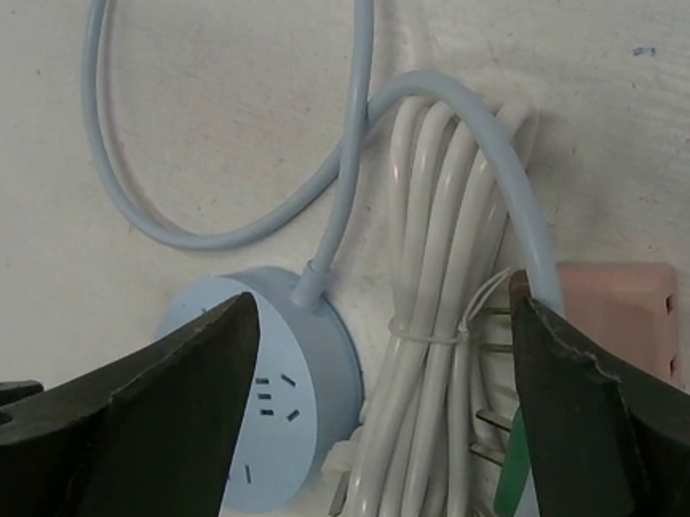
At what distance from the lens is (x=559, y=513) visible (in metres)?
0.105

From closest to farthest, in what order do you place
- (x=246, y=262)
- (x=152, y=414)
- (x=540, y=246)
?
(x=152, y=414)
(x=540, y=246)
(x=246, y=262)

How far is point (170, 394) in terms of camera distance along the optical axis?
10.2 centimetres

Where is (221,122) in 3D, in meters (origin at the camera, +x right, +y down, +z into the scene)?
(-0.057, -0.064, 0.297)

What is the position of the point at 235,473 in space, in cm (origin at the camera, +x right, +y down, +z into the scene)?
(-4.5, 9.0, 27.0)

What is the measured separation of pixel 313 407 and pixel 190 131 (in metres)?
0.152

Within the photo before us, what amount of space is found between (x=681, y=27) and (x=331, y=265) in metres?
0.155

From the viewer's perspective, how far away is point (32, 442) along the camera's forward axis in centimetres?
6.9

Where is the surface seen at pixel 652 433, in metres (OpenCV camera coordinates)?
(0.035, 0.020, 0.069)

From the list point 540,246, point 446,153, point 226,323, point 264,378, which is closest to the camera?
point 226,323

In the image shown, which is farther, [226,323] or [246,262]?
[246,262]

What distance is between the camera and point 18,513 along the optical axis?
0.211 feet

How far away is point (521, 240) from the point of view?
0.169 meters

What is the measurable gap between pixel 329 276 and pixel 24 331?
273 millimetres

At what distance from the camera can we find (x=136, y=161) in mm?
342

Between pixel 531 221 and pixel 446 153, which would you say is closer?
pixel 531 221

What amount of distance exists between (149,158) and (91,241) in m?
0.073

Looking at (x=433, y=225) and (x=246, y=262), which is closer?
(x=433, y=225)

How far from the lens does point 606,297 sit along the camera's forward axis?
16.8cm

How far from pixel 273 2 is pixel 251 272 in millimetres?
117

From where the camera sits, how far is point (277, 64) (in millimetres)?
272

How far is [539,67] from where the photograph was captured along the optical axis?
0.654 feet

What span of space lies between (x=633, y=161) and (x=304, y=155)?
0.444ft
